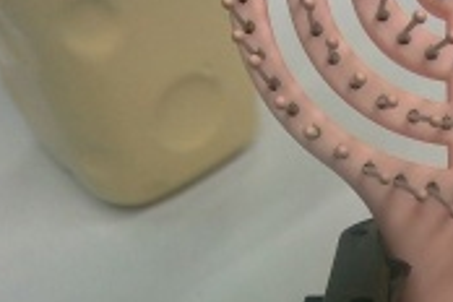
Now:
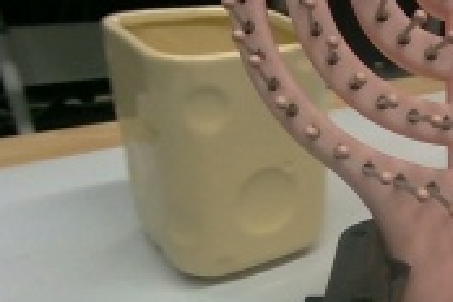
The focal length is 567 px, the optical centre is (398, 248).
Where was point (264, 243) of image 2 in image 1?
[194, 156]
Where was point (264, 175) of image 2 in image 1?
[180, 86]
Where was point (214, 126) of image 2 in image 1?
[107, 42]
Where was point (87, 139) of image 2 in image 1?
out of view
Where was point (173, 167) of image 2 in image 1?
[66, 97]
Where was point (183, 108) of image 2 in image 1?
[60, 27]
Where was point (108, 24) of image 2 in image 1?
out of view
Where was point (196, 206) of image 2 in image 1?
[107, 137]
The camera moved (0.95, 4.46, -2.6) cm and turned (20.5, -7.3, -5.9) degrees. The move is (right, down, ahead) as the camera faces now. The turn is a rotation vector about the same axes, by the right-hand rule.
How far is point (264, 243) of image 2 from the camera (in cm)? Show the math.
In image 1: (194, 156)
Lens distortion: small
With the camera's turn undone = (194, 156) rotated by (-20.5, 7.3, 5.9) degrees = (273, 344)
Disparity in y = 344 - 243 = 101 px
Pixels from centre = 344 - 248 = 96 px
Depth = (focal length × move down - pixels from centre × move ahead) / disparity = (567 × 4.46 - 96 × (-2.6)) / 101 = (2528.82 - (-249.6)) / 101 = 2778.42 / 101 = 27.5 cm
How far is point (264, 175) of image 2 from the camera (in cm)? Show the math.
In image 1: (180, 86)
Lens distortion: small
With the camera's turn undone = (180, 86) rotated by (-20.5, 7.3, 5.9) degrees = (273, 279)
Disparity in y = 279 - 175 = 104 px
Pixels from centre = 279 - 248 = 31 px
Depth = (focal length × move down - pixels from centre × move ahead) / disparity = (567 × 4.46 - 31 × (-2.6)) / 104 = (2528.82 - (-80.6)) / 104 = 2609.42 / 104 = 25.1 cm
